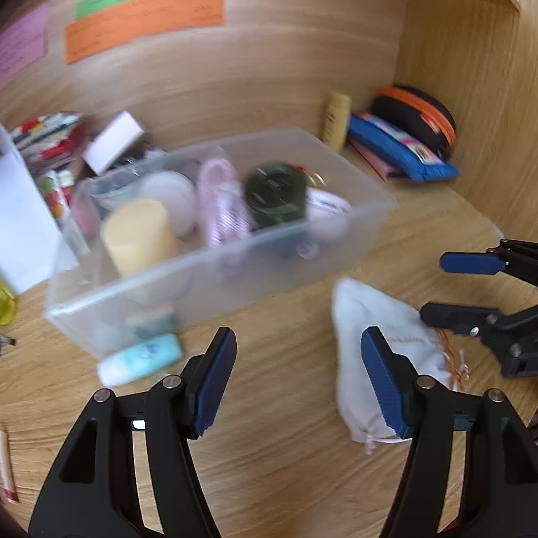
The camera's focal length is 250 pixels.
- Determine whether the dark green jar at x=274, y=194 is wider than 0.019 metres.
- yep
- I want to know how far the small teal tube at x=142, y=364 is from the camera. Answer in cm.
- 14.5 centimetres
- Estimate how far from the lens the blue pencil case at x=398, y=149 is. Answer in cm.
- 30.2 centimetres
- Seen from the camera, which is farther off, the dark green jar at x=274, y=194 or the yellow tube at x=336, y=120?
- the yellow tube
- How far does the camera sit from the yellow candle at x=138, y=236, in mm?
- 143 millimetres
